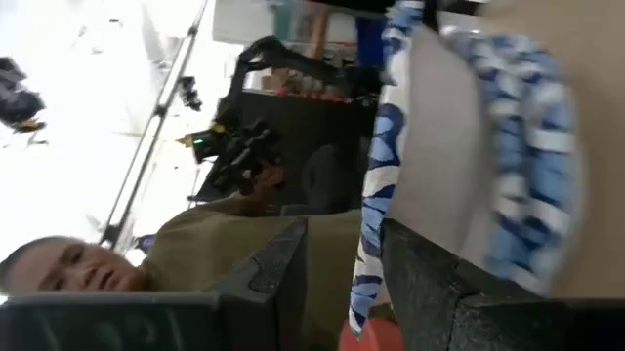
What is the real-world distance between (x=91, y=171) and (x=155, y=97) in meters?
0.981

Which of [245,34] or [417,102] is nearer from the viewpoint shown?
[417,102]

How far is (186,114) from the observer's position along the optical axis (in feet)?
12.686

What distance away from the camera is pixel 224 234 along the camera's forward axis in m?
0.654

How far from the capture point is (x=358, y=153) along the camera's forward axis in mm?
1929

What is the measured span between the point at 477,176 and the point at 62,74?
3638mm

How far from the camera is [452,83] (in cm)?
12.7

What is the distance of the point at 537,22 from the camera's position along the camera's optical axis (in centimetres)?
20.2

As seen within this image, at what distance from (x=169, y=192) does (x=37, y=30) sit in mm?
1958

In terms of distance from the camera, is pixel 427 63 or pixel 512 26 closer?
pixel 427 63

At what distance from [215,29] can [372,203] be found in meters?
4.013

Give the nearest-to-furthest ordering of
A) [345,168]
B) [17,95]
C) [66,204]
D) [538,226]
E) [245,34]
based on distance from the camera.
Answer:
[538,226]
[345,168]
[17,95]
[66,204]
[245,34]

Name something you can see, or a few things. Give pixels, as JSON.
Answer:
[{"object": "person", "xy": [194, 263]}]

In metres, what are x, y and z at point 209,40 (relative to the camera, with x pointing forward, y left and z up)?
(3.712, 1.251, 1.631)

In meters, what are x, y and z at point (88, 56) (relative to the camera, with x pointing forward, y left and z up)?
(2.974, 2.166, 1.165)

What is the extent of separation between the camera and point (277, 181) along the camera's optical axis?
30.12 inches

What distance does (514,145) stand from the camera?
122mm

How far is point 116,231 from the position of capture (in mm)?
2685
